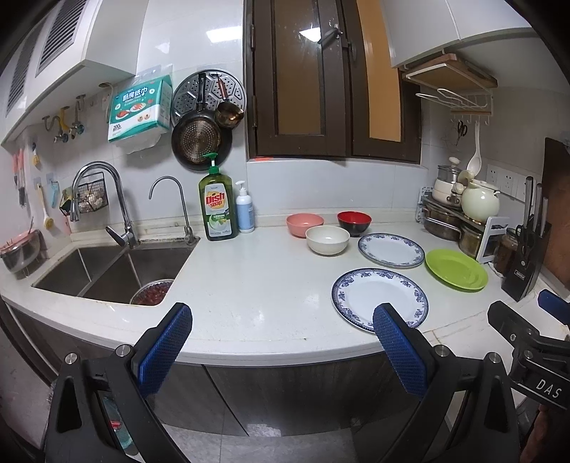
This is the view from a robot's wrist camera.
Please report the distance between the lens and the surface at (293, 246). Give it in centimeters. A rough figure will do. Approximately 67 cm.
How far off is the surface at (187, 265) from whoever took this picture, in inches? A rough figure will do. Maybe 23 in.
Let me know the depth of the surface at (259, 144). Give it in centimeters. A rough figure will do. Approximately 75 cm.
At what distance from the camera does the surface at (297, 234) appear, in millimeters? Close to 712 mm.
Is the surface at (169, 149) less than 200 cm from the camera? yes
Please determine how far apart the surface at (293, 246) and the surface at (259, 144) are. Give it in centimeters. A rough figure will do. Somewhere around 40 cm.
